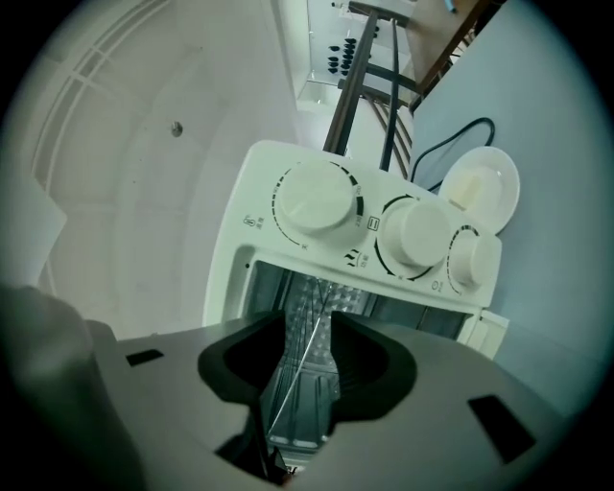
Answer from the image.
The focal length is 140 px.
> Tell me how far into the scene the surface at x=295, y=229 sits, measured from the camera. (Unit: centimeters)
8 cm.
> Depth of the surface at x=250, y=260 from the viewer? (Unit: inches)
3 in.
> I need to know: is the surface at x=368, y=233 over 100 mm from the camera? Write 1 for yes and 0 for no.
0
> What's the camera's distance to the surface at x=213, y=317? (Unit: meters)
0.08 m.
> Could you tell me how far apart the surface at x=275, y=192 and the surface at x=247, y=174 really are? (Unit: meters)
0.02 m.
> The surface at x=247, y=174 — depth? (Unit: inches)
3 in.
